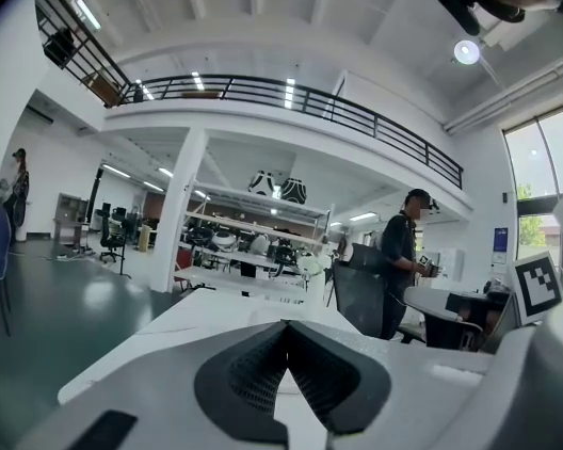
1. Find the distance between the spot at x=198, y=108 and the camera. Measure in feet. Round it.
6 ft
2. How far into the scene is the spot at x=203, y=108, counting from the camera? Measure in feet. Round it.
6 ft
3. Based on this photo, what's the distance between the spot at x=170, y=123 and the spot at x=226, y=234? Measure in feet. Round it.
6 ft
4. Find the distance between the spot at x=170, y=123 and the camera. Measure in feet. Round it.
6 ft
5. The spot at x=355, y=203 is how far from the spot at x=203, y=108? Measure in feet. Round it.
12 ft
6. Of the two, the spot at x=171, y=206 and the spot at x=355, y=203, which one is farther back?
The spot at x=355, y=203
